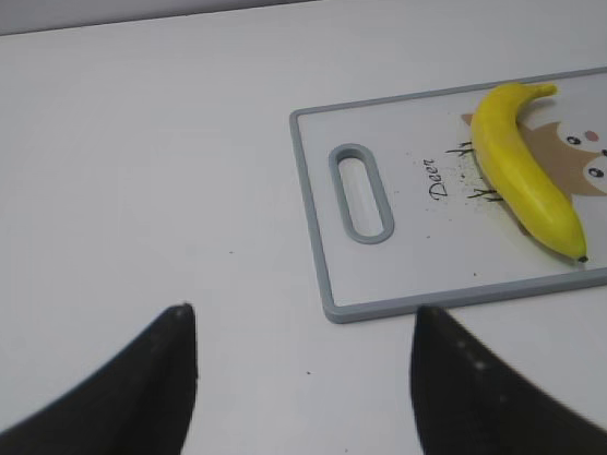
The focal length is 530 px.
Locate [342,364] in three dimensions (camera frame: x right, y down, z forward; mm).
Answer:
(26, 93, 367)

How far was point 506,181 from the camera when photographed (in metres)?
0.42

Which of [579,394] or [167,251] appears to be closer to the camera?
[579,394]

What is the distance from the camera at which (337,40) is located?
1.995 feet

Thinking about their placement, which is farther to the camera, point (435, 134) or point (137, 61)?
point (137, 61)

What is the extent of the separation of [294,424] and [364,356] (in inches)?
2.56

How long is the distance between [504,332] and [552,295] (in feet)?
0.16

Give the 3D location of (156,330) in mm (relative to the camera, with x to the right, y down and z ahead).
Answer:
(-28, 20, 104)

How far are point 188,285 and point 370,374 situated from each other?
0.498 feet

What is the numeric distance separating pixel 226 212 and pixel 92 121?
19.7cm

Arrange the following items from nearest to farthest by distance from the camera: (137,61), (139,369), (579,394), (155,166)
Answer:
(139,369)
(579,394)
(155,166)
(137,61)

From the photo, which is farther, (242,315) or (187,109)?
(187,109)

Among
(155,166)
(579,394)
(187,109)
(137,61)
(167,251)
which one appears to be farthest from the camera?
(137,61)

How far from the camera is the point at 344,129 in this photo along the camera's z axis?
0.51 metres

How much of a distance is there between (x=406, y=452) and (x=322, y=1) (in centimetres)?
53.5

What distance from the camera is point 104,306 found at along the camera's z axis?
405mm

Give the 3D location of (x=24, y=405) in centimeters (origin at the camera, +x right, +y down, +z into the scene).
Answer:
(-18.5, 11.8, 36.2)

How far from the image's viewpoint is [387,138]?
0.50 metres

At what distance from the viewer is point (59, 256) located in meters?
0.44

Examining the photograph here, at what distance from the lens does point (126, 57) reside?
2.000 feet

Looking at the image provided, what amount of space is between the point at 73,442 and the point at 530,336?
1.180 feet

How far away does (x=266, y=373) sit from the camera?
36.6cm

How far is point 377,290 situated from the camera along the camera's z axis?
0.40 metres
